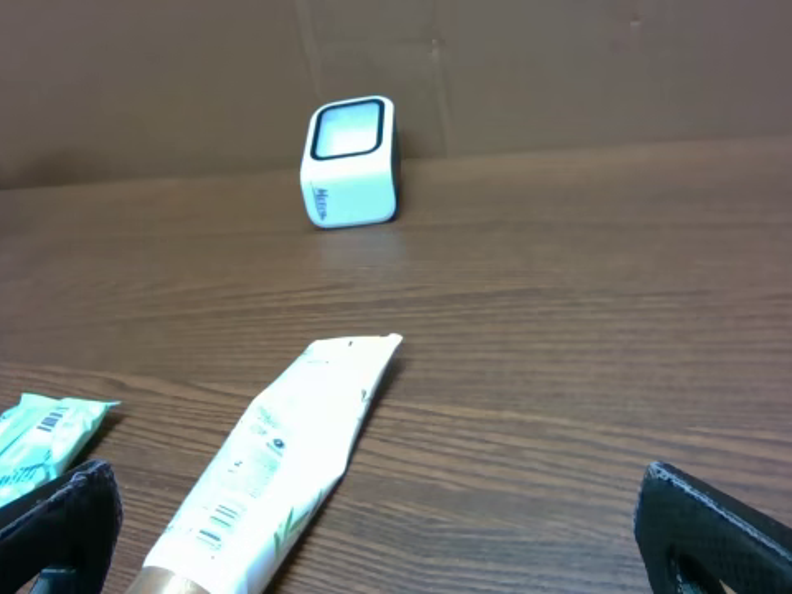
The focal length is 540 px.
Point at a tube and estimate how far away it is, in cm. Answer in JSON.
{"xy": [274, 471], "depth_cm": 27.2}
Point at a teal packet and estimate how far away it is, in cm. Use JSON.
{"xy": [18, 456], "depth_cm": 32.6}
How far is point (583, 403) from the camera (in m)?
0.30
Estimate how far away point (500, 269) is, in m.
0.43
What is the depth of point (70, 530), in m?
0.08
